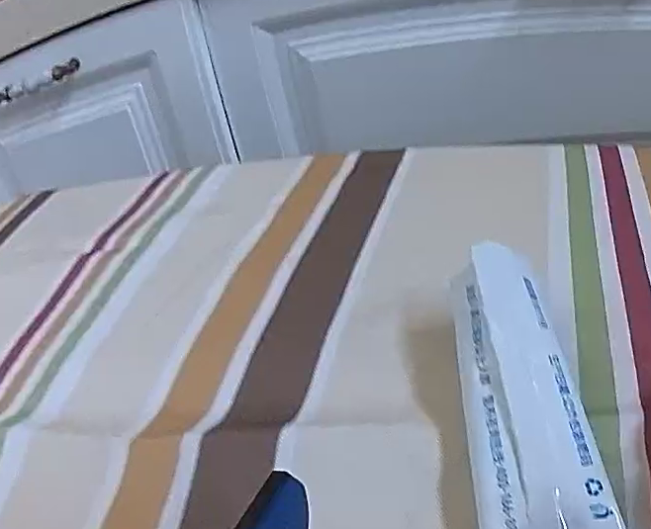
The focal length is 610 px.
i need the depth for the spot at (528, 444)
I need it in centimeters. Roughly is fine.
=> Roughly 15 cm.
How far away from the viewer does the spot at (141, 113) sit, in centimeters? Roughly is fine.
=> Depth: 61 cm.
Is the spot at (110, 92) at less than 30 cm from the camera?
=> No
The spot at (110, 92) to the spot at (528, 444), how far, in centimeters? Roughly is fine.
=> Around 58 cm, point to point.
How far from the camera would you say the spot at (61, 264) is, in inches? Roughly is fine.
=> 15 in from the camera.
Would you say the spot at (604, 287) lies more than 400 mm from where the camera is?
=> No
